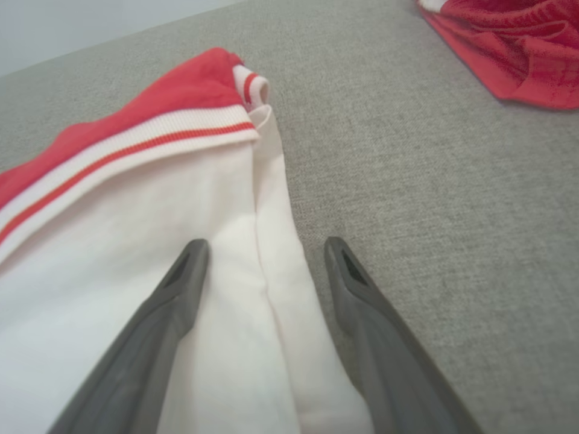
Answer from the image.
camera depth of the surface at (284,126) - 132 mm
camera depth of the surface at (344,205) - 106 mm
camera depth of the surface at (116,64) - 202 mm
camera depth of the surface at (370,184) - 109 mm
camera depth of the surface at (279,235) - 101 mm
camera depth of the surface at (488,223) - 96 mm
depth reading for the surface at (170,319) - 74 mm
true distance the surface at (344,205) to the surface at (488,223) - 45 mm
